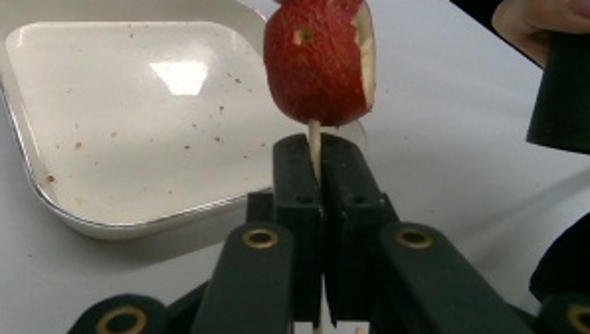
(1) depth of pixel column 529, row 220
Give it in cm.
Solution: It's roughly 25.1 cm from the lens.
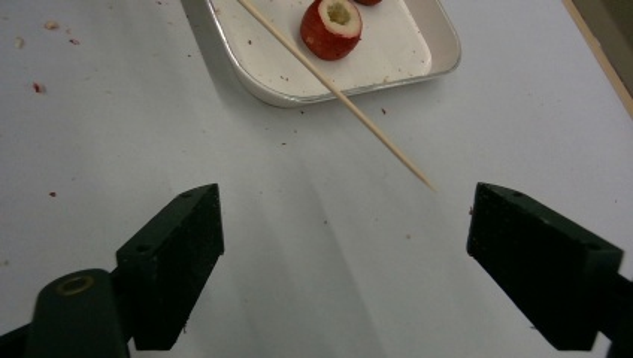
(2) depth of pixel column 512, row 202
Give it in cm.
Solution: It's roughly 7.8 cm from the lens.
